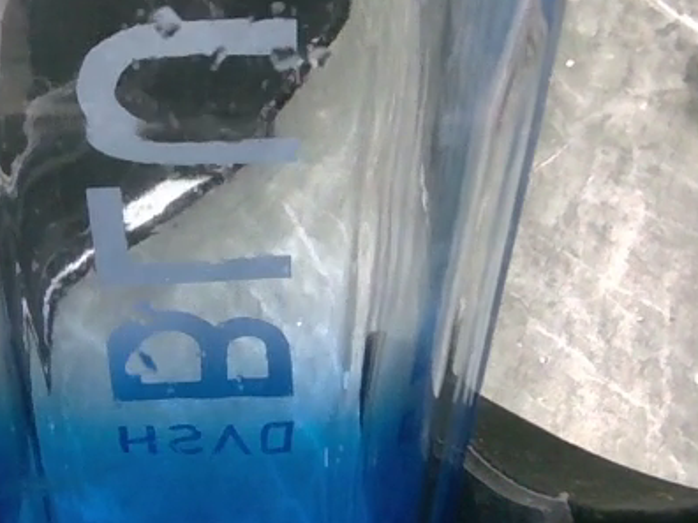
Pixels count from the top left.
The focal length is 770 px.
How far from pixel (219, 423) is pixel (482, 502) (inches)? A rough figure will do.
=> About 1 in
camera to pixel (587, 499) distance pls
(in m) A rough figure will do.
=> About 0.07 m
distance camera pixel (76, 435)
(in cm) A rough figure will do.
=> About 6 cm
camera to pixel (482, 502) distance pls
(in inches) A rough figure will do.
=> About 3 in
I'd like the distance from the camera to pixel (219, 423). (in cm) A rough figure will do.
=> About 6 cm
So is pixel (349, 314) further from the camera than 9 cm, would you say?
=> No
